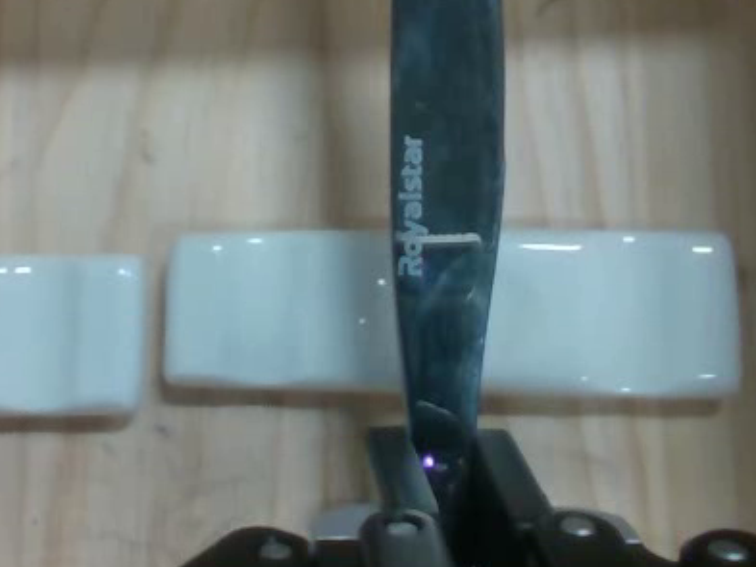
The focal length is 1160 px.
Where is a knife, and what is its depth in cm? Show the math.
Location: (437, 150)
Edges: (391, 186), (503, 186)
Size in pixels = 503 − 391 = 112 px
Actual size ≈ 1.7 cm
Depth = focal length × actual size ÷ size in pixels = 1160 × 1.7 ÷ 112 = 17.6 cm
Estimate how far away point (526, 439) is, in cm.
23.9
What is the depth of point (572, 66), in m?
0.253
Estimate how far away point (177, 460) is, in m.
0.244
